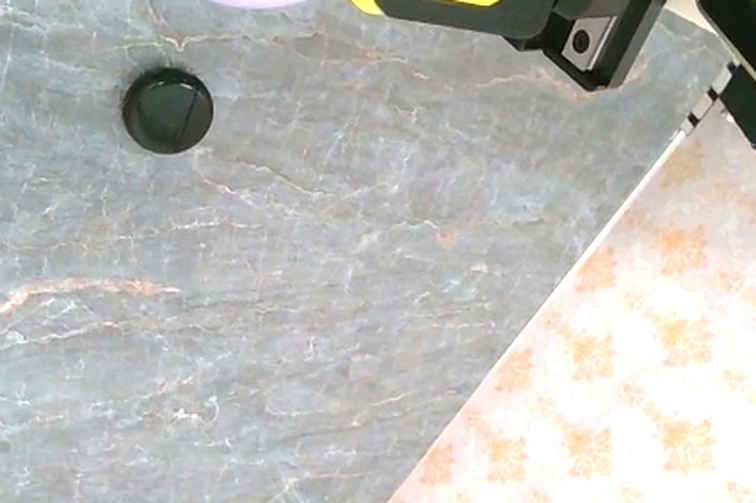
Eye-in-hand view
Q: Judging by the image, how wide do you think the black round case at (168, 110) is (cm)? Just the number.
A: 4.7
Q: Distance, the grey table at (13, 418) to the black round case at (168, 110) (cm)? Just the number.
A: 24.0
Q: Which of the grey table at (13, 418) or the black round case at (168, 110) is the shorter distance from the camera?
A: black round case
